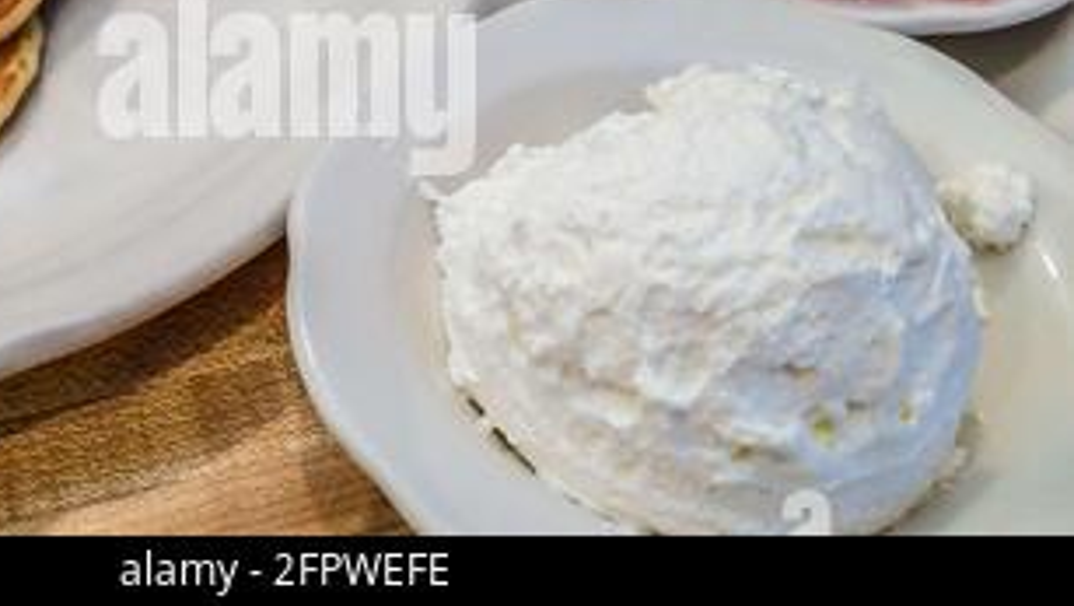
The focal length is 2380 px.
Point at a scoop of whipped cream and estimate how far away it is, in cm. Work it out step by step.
Location: (718, 313)
Endpoints: (446, 271), (977, 348)
Apparent span = sqrt((977 - 446)^2 + (348 - 271)^2) = 537 px
Real span: about 8.0 cm
Depth = focal length * real span / apparent span = 2380 * 8.0 / 537 = 35.5 cm
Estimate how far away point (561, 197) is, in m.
0.366
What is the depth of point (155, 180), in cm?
42.2
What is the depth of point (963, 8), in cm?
41.7
